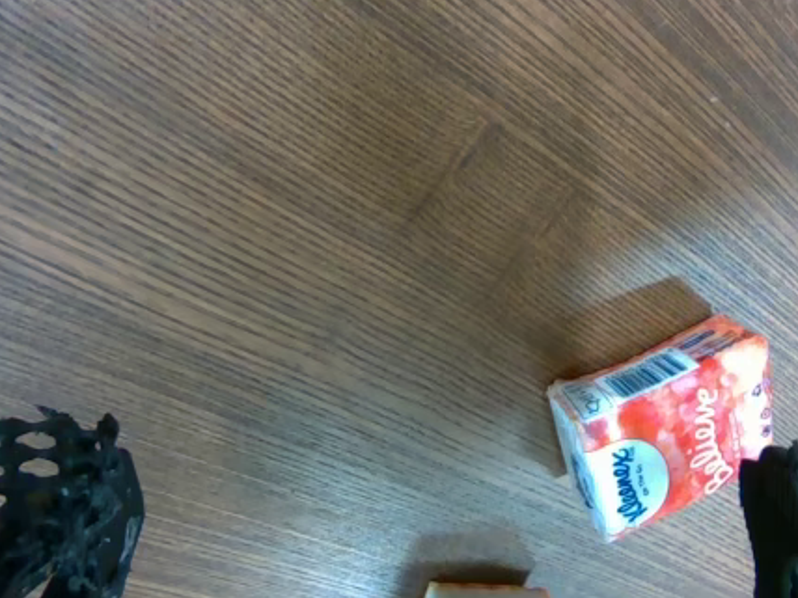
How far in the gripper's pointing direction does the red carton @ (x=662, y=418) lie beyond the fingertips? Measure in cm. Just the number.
8.3
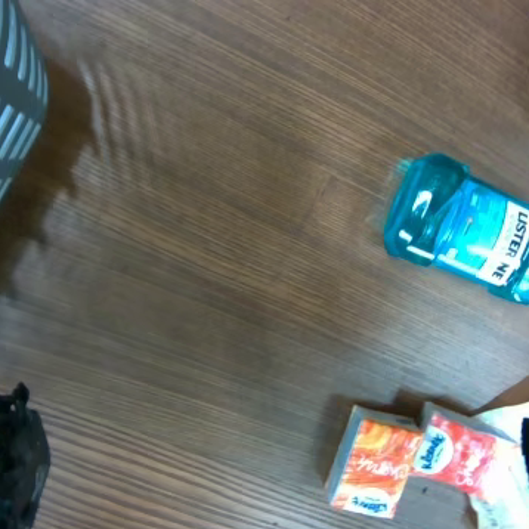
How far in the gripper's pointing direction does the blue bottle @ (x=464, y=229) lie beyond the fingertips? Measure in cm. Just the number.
23.3
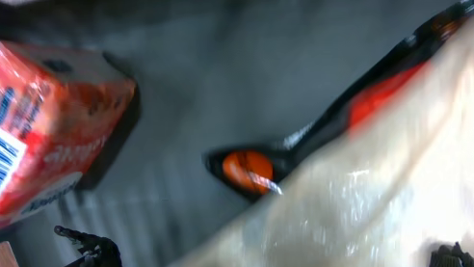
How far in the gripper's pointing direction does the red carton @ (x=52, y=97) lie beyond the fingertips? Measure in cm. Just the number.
2.8
